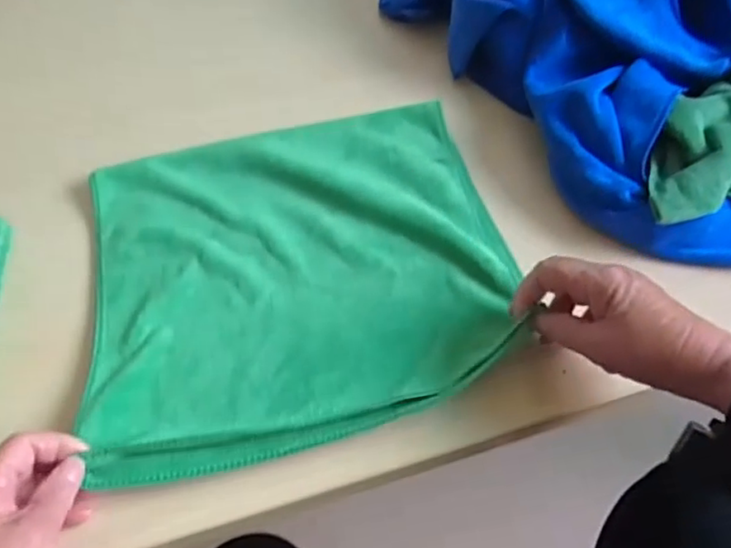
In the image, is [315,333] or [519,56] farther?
[519,56]

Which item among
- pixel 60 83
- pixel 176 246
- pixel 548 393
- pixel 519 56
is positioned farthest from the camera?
pixel 60 83

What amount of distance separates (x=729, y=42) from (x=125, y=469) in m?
0.610

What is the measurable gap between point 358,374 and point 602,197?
0.238 meters

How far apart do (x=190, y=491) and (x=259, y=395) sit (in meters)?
0.077

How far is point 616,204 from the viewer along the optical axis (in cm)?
47.9

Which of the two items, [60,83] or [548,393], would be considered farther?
[60,83]

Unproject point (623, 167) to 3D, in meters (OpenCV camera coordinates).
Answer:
(0.206, -0.085, 0.490)

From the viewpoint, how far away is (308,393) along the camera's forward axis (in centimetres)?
43.3

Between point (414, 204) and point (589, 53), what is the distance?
0.716 feet

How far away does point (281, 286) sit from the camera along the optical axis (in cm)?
48.9

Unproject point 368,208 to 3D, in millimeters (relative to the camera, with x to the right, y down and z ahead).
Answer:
(3, -55, 527)

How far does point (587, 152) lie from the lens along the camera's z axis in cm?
50.1

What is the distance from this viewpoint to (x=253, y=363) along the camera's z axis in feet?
1.478

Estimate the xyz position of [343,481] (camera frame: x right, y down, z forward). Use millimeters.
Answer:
(-15, 144, 437)

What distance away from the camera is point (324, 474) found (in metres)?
0.438

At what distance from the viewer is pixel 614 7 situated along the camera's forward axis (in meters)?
0.561

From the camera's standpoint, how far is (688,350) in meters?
0.334

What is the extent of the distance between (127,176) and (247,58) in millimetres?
310

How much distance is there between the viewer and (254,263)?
1.653ft

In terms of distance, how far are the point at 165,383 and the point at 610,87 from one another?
43.7 centimetres

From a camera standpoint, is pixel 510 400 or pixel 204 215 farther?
pixel 204 215

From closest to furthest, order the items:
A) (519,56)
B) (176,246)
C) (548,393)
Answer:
(548,393), (176,246), (519,56)
